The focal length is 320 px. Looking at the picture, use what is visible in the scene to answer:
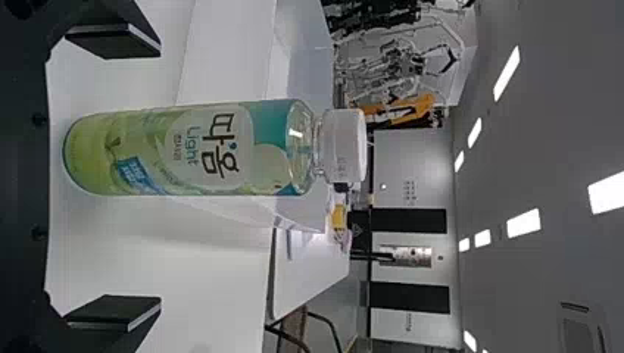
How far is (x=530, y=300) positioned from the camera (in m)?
4.26

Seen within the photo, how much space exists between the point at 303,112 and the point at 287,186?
4.0 cm

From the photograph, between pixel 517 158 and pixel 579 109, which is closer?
pixel 579 109

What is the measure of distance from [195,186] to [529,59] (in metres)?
5.33

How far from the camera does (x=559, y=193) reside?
3613mm

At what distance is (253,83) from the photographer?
0.27m

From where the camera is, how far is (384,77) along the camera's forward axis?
166.51 inches

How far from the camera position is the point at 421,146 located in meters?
8.12

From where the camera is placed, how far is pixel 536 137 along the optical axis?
414.1 cm

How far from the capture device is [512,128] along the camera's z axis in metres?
4.85

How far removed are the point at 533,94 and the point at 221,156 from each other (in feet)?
16.71

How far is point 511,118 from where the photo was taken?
4886mm

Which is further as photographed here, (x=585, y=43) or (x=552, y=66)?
(x=552, y=66)

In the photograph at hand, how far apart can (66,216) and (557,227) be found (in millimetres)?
4571

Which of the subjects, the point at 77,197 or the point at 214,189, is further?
the point at 77,197

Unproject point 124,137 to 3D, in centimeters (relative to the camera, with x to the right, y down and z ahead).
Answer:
(-10.8, -2.1, 17.8)

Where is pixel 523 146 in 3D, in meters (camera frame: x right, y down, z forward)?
(2.947, -0.412, 4.519)

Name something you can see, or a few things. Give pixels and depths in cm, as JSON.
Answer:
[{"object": "green bottle", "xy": [190, 150], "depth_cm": 16.7}]
